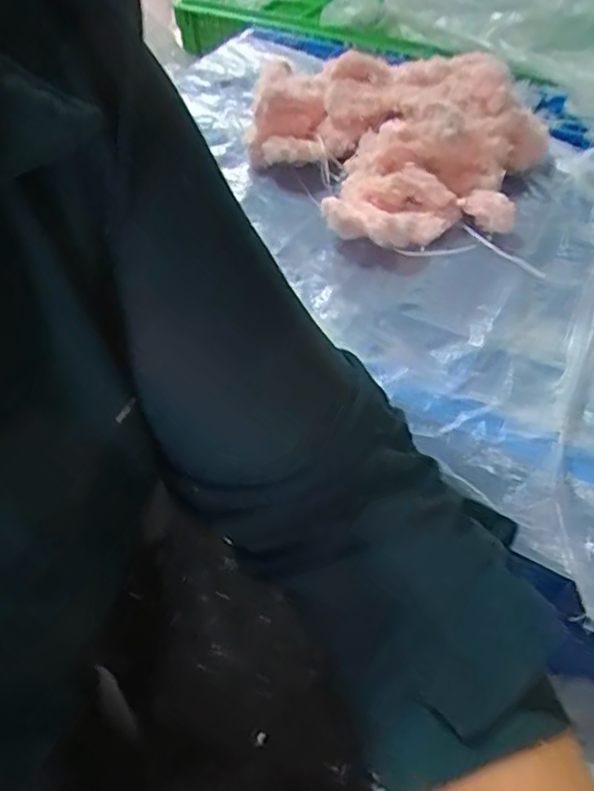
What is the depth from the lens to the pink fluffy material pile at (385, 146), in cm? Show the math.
Opposite edges: (246, 146), (547, 150)
Real size across the view: about 34.1 cm
Size in the image = sqrt((547 - 246)^2 + (150 - 146)^2) = 301 px
Focal length: about 630 px
Depth = focal length * real size / size in the image = 630 * 34.1 / 301 = 71.4 cm
